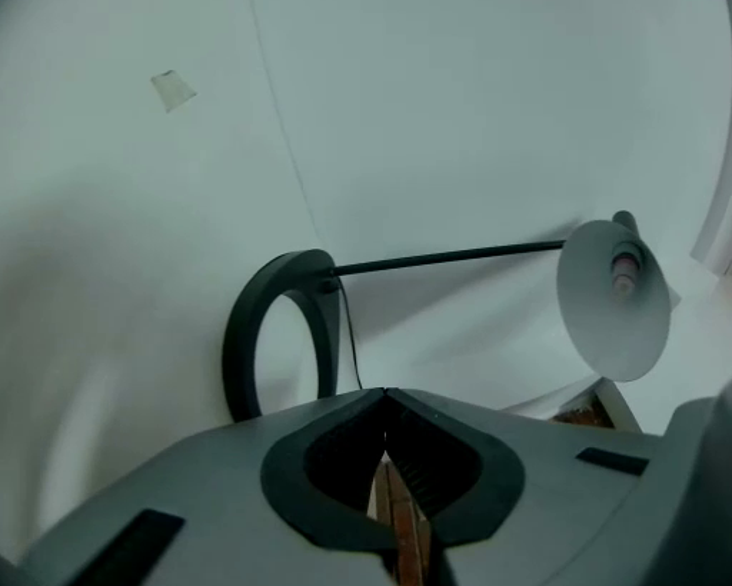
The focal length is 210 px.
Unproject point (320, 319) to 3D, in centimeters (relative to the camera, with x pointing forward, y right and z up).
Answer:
(22.7, -4.8, -2.8)

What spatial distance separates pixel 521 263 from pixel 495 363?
250 mm

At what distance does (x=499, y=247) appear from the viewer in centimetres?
21.2

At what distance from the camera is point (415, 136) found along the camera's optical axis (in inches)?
8.00

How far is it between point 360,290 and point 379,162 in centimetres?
18.8

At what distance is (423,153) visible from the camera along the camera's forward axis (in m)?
0.215

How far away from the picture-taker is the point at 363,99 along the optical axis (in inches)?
6.99

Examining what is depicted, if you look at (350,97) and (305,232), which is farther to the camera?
(305,232)

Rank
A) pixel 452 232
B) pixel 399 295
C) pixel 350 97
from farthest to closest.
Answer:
pixel 399 295 > pixel 452 232 > pixel 350 97

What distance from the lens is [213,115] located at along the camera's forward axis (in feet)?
0.352

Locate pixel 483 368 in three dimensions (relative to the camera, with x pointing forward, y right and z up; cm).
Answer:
(43.7, 26.6, -17.4)

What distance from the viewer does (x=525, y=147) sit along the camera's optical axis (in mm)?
200

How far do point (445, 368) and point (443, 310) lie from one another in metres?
0.168

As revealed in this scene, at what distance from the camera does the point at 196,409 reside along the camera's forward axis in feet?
0.292

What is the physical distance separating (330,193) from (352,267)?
0.098 m

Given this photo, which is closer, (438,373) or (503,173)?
(503,173)

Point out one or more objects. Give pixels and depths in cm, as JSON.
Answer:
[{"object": "thin stem", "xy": [449, 257], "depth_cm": 21.8}]

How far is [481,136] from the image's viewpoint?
19.8 centimetres
